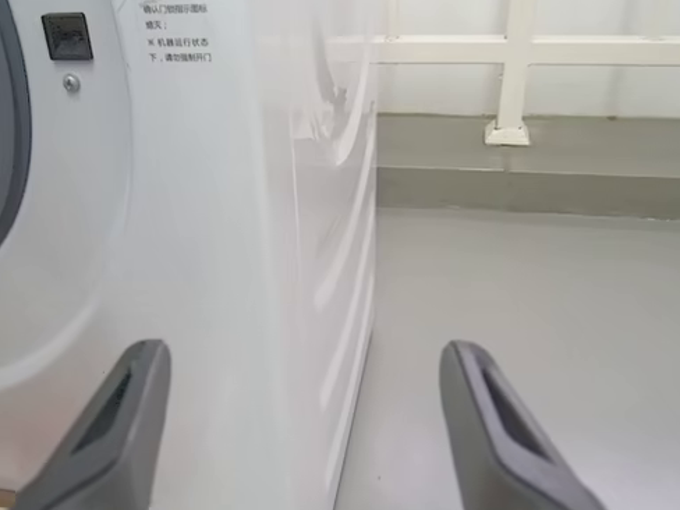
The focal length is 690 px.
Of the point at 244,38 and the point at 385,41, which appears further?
the point at 385,41

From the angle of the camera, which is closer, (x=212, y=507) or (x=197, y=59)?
(x=197, y=59)

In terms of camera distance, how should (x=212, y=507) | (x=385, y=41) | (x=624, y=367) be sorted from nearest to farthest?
(x=212, y=507), (x=624, y=367), (x=385, y=41)

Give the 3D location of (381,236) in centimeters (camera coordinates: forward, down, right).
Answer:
(112.2, -3.1, 6.3)

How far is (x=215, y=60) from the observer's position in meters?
0.30

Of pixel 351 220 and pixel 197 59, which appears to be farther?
pixel 351 220

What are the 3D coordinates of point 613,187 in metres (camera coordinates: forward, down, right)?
(1.129, -0.106, 0.428)

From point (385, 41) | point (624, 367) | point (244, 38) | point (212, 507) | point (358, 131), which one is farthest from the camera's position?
point (385, 41)

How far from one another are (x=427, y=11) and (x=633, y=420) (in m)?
0.88

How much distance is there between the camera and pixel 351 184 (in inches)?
24.01

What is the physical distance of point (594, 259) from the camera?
102.9 cm

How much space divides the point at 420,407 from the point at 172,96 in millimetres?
544

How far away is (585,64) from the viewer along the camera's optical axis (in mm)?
1195

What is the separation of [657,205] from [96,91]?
1000 millimetres

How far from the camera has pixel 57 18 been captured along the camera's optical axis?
0.32 m

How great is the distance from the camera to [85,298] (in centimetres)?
39.5

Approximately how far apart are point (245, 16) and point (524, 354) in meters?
0.65

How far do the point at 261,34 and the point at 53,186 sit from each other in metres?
0.15

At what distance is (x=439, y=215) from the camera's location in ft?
3.88

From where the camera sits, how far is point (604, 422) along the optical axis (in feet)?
2.44

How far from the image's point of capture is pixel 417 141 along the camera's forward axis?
1282mm

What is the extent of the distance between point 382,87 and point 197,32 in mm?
1131

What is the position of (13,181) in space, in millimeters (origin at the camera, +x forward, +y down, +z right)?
(370, -41, -182)
